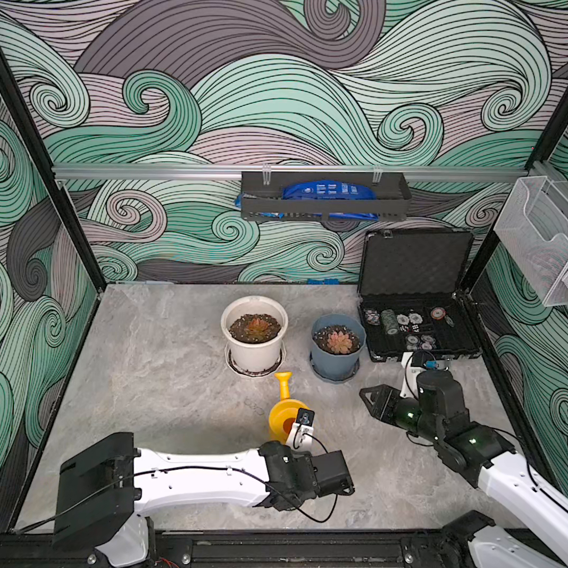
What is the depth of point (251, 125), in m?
0.902
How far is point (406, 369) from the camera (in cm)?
72.5
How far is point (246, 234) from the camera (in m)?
1.140
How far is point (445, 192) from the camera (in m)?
1.033
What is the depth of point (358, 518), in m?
0.799
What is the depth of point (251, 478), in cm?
50.2
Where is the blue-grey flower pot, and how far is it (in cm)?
(332, 367), 98.2 cm
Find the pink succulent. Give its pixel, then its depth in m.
(335, 339), 0.965 m
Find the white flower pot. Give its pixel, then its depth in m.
(255, 328), 0.980 m
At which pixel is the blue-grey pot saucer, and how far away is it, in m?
(356, 370), 1.021 m
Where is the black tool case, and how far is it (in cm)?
(409, 303), 113.8 cm
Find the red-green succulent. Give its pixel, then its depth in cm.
(255, 328), 98.0 cm
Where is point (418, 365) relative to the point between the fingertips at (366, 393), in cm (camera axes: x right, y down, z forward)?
7.4, -7.3, -9.6
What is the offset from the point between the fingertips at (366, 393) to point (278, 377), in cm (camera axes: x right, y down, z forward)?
-18.4, -2.4, 7.0
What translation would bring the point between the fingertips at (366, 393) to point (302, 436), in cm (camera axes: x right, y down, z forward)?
-14.4, 4.9, -13.1
